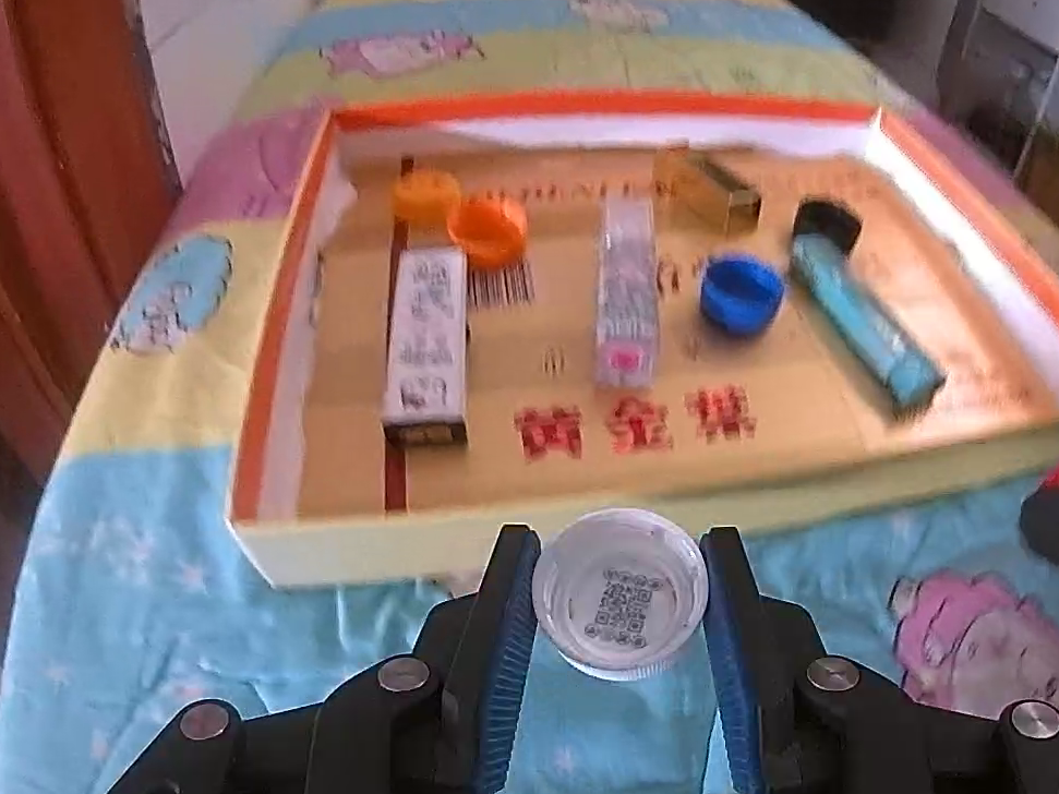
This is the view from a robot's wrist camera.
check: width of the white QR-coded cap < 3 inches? yep
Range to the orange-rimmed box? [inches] 8.4 inches
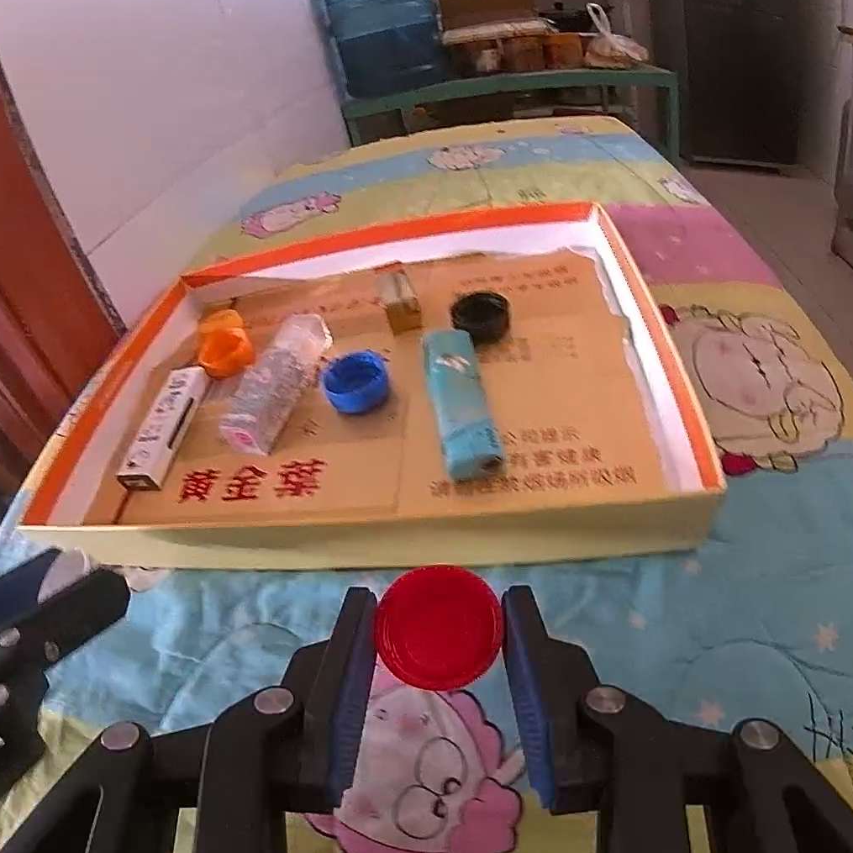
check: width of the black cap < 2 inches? yep
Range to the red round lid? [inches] 4.6 inches
